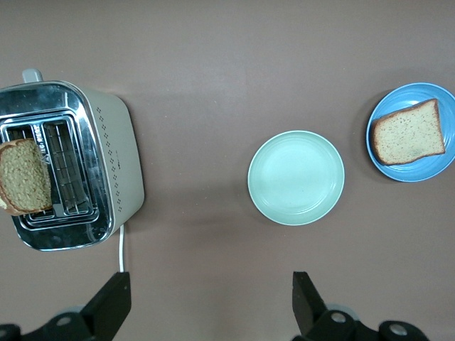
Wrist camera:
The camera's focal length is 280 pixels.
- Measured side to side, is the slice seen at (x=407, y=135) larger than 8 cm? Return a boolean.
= True
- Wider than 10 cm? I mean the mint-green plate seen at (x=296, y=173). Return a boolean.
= True
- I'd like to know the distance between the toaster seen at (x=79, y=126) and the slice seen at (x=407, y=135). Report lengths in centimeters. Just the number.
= 59.8
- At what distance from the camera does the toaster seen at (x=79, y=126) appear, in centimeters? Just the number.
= 38.6
